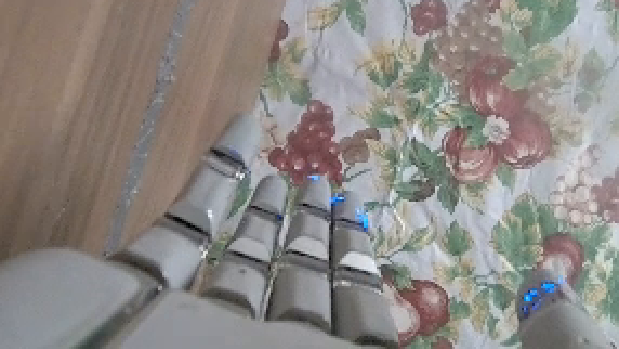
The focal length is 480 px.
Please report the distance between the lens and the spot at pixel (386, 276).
About 52.9cm.

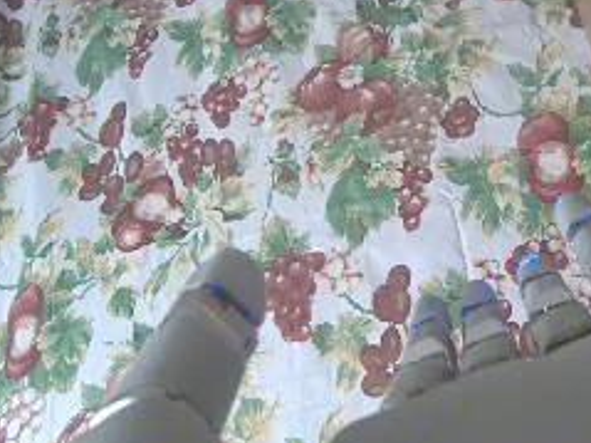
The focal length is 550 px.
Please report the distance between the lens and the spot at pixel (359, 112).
About 62.6cm.

